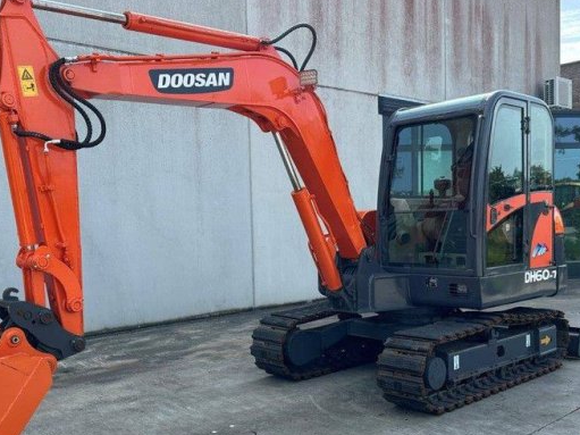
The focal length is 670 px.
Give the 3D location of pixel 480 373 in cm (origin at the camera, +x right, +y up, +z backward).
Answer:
(162, -133, -578)

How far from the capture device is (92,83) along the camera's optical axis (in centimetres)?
435

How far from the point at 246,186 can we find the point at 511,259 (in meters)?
5.47

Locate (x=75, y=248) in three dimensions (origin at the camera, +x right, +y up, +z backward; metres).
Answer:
(-1.36, -0.19, -4.18)

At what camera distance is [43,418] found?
532 cm

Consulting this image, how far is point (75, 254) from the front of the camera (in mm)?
4178

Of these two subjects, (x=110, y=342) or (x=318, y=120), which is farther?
(x=110, y=342)

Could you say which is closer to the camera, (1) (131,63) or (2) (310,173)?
(1) (131,63)

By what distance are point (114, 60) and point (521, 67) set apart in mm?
14331

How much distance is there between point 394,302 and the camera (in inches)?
239

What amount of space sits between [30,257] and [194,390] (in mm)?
2697

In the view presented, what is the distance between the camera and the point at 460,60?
14863 millimetres

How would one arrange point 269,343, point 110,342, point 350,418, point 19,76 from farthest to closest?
point 110,342
point 269,343
point 350,418
point 19,76

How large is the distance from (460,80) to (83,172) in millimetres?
9070

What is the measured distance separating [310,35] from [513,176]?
652cm

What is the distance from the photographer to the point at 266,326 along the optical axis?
6.53 metres

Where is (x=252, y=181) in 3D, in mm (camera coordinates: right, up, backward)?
(-607, 577, -10882)

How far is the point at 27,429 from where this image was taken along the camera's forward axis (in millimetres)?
5018

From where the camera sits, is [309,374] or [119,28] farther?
[119,28]

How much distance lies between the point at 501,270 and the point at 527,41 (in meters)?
12.7

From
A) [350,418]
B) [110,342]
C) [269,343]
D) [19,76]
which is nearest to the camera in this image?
[19,76]

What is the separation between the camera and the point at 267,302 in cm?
1105

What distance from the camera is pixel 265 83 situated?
552cm
